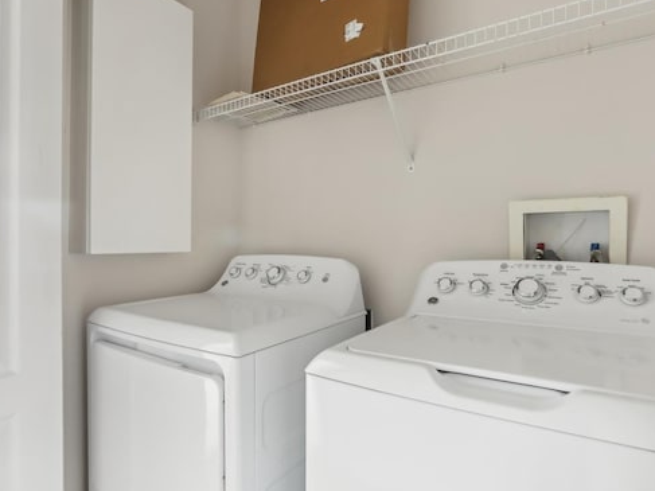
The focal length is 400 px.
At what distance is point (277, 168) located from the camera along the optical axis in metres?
1.85

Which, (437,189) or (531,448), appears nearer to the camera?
(531,448)

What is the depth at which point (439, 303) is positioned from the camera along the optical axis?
127cm

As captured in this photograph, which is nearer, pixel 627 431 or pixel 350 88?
pixel 627 431

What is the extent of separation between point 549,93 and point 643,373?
887 mm

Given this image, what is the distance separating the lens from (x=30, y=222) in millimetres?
1019

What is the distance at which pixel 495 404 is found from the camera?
686 mm

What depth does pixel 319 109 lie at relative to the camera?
172cm

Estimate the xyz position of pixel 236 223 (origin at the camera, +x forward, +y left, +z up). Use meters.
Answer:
(1.96, 0.45, 0.11)

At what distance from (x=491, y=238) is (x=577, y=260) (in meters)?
0.25

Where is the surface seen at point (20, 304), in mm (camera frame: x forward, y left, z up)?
(1003, 797, -153)

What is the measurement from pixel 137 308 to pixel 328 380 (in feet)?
2.54

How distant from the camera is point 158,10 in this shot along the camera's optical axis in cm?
144

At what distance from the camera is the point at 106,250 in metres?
1.30

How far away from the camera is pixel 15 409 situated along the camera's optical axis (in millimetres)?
989

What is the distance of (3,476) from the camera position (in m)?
0.96

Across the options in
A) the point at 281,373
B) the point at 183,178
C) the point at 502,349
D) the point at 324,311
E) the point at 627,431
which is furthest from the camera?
the point at 183,178

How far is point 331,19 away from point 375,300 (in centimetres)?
103

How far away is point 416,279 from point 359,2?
0.97 m

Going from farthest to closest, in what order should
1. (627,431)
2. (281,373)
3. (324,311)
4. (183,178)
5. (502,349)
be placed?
(183,178), (324,311), (281,373), (502,349), (627,431)

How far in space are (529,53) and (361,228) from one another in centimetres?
79

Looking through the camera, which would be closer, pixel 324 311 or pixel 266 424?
pixel 266 424

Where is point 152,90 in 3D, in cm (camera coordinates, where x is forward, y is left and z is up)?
(143, 63, 56)
